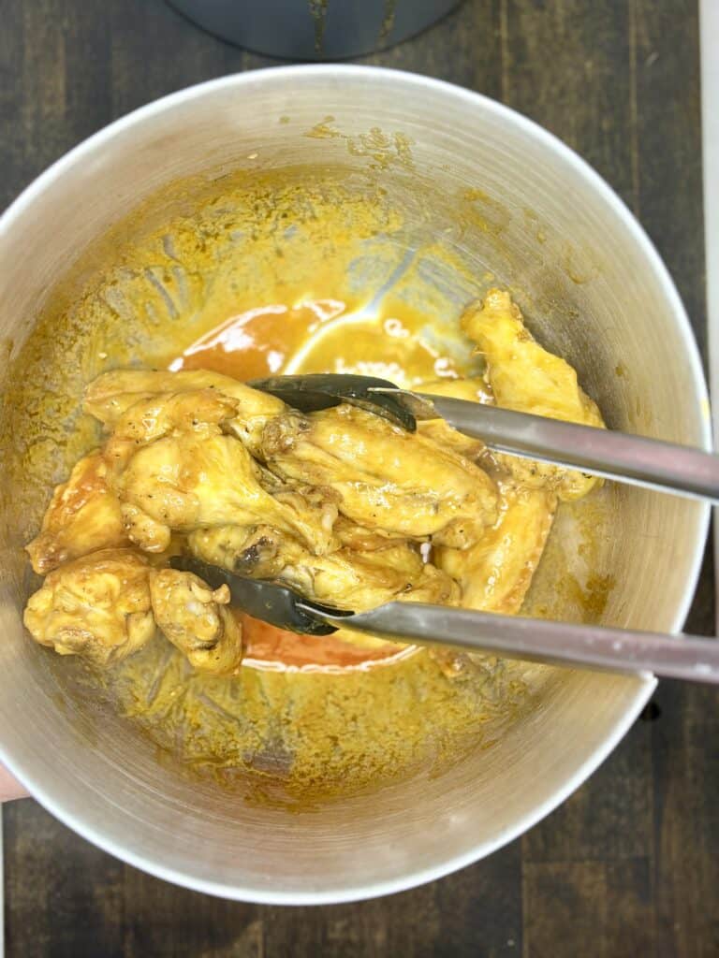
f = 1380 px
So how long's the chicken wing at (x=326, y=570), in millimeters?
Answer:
76 millimeters
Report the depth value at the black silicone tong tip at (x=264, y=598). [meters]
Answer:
0.386 meters
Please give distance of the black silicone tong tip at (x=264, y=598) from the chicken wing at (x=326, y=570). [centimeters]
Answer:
2.0 centimeters
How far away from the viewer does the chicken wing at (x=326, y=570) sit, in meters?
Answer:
0.382 meters
